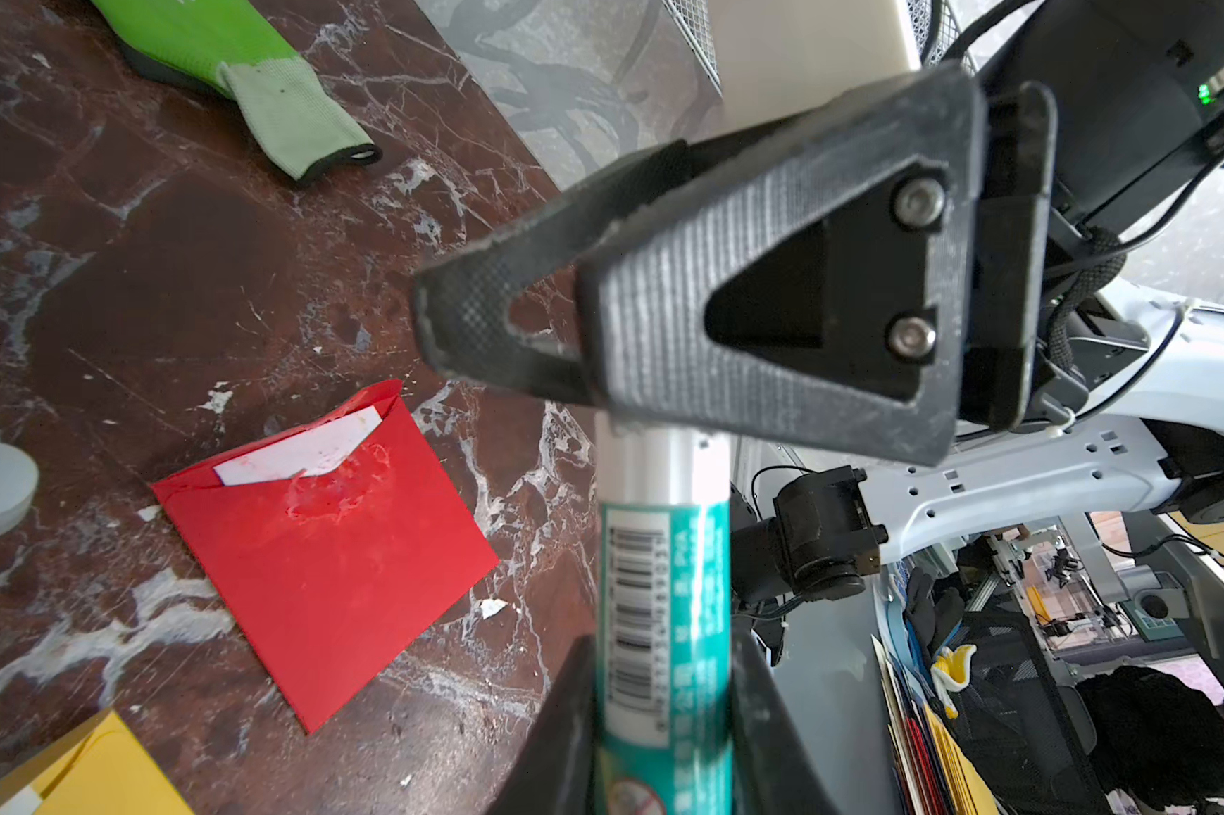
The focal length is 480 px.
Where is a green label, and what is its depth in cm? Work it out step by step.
Pixel: (665, 546)
Edges: (598, 659), (728, 658)
Apparent size = sqrt((728 - 598)^2 + (659 - 658)^2) = 130 px
True size: about 1.9 cm
Depth = focal length * true size / apparent size = 480 * 1.9 / 130 = 7.0 cm
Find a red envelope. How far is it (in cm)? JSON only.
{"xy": [336, 558], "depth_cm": 21.8}
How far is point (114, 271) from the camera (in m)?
0.20
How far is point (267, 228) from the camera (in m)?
0.26
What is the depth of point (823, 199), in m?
0.07
